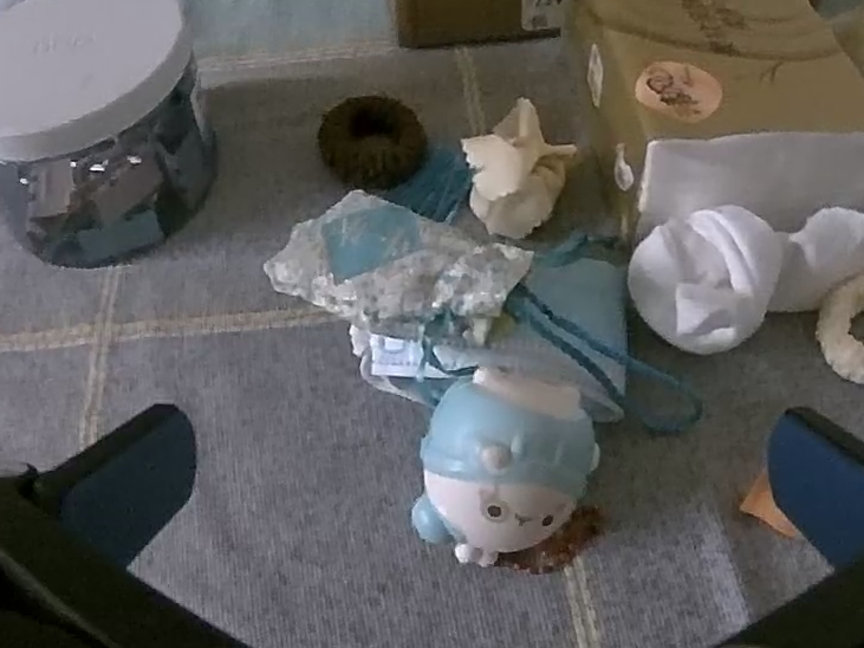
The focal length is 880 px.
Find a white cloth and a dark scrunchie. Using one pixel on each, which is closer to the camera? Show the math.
White cloth: pixel (707, 272), depth ≈ 27.5 cm
Dark scrunchie: pixel (372, 140), depth ≈ 36.2 cm
Compare the depths: 27.5 < 36.2
Closer: white cloth
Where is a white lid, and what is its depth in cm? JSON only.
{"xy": [64, 70], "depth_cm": 29.0}
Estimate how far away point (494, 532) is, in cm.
21.9
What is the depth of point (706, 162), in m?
0.28
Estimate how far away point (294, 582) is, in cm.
23.2
